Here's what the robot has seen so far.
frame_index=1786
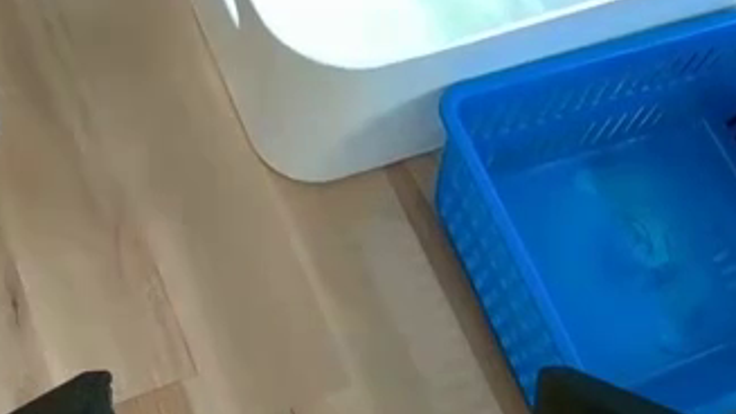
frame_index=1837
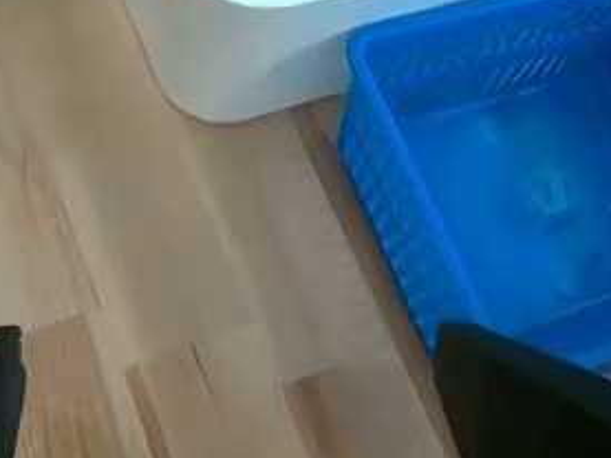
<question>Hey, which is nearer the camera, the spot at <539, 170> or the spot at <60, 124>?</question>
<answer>The spot at <60, 124></answer>
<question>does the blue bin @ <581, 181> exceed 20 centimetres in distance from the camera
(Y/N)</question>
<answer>Y</answer>
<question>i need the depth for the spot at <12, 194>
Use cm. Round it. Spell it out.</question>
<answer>Twenty-three centimetres</answer>
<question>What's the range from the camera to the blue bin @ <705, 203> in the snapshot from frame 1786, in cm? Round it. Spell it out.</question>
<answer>Thirty centimetres</answer>
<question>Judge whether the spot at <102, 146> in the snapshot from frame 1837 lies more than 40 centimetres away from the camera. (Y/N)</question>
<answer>N</answer>
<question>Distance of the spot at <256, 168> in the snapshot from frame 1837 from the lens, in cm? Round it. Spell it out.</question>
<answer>Twenty-six centimetres</answer>
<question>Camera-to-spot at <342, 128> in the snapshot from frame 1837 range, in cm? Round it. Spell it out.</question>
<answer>Twenty-five centimetres</answer>
